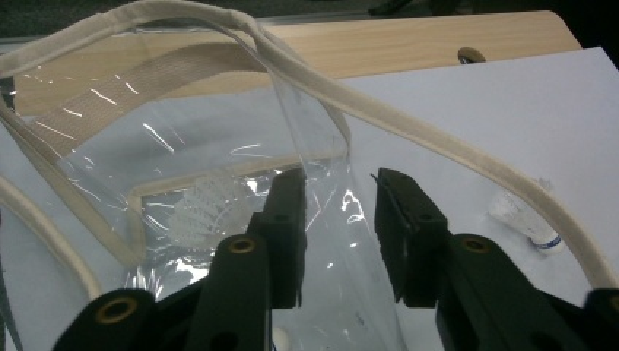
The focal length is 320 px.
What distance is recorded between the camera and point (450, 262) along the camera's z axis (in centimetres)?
6.8

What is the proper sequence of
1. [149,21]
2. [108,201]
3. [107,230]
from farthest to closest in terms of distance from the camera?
[108,201]
[107,230]
[149,21]

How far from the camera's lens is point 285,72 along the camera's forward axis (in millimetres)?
143

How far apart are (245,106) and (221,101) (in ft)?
0.081

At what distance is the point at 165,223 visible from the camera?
10.36 inches

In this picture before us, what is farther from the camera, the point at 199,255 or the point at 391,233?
the point at 199,255

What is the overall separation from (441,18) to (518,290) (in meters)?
0.525

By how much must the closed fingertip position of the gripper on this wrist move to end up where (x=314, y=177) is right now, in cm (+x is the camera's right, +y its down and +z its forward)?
(-0.5, -0.6, 19.7)

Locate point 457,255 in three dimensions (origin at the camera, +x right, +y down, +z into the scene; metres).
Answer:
(0.031, 0.017, 0.067)

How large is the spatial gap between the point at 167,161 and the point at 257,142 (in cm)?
8.4

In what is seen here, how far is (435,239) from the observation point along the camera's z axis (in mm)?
75

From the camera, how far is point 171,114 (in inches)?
11.76

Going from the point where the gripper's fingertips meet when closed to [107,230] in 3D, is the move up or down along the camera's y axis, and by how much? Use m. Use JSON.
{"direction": "down", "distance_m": 0.029}

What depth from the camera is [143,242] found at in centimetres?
24.8

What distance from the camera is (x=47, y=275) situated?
0.237 metres

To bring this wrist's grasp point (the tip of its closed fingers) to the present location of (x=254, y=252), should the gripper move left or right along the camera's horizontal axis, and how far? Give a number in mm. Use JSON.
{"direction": "left", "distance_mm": 21}

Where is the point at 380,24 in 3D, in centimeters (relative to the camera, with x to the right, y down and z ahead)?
(9.9, -21.4, 44.4)

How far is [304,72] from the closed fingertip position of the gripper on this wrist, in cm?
6.1

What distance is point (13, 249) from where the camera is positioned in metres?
0.237

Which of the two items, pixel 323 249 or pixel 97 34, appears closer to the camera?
pixel 97 34

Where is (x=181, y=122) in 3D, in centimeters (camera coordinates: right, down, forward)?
(-12.1, -5.1, 29.9)

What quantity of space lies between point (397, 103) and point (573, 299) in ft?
0.926

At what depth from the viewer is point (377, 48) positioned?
424 mm

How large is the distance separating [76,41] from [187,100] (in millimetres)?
121

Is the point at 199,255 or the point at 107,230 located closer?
the point at 107,230

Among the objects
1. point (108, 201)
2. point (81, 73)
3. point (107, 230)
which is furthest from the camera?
point (81, 73)

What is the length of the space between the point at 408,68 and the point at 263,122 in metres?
0.227
